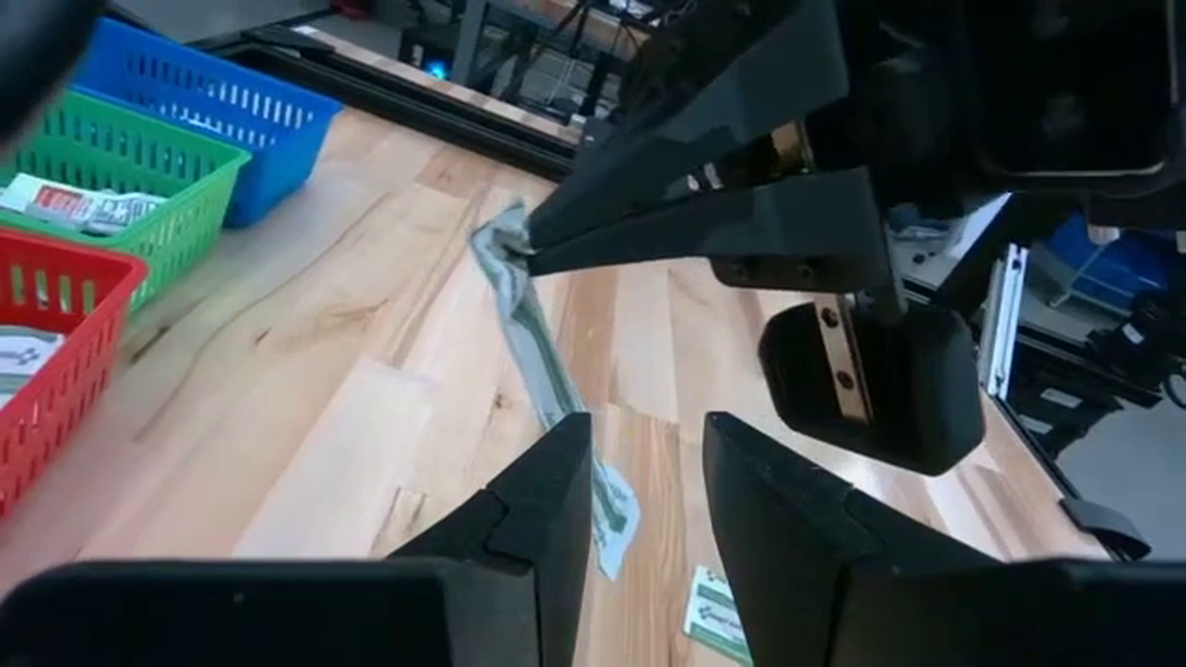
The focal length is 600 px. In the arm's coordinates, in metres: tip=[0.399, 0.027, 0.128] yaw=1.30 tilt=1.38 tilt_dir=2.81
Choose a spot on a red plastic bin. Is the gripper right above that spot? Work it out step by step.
Red plastic bin: at (67, 284)
Spot straight below the gripper: below the picture
Offset right in the picture ≈ -0.184 m
Offset up in the picture ≈ 0.108 m
Picture right, in the arm's axes = (cos(yaw), sin(yaw)) = (cos(1.30), sin(1.30)) = (0.267, 0.964)
Picture up, in the arm's axes = (-sin(yaw), cos(yaw)) = (-0.964, 0.267)
Move = offset right × picture right + offset up × picture up = -0.184 × (0.267, 0.964) + 0.108 × (-0.964, 0.267) = (-0.153, -0.149) m
Target = tip + move = (0.399, 0.027) + (-0.153, -0.149) = (0.246, -0.122) m
Distance to move = √((-0.153)² + (-0.149)²) = 0.214 m
Lined up (within 0.02 m)? 0.214 ≥ 0.02, so no
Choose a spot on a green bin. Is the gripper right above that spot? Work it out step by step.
Green bin: at (97, 147)
Spot straight below the gripper: below the picture
Offset right in the picture ≈ -0.250 m
Offset up in the picture ≈ 0.222 m
Picture right, in the arm's axes = (cos(yaw), sin(yaw)) = (cos(1.30), sin(1.30)) = (0.267, 0.964)
Picture up, in the arm's axes = (-sin(yaw), cos(yaw)) = (-0.964, 0.267)
Move = offset right × picture right + offset up × picture up = -0.250 × (0.267, 0.964) + 0.222 × (-0.964, 0.267) = (-0.281, -0.182) m
Target = tip + move = (0.399, 0.027) + (-0.281, -0.182) = (0.118, -0.155) m
Distance to move = √((-0.281)² + (-0.182)²) = 0.335 m
Lined up (within 0.02 m)? 0.335 ≥ 0.02, so no
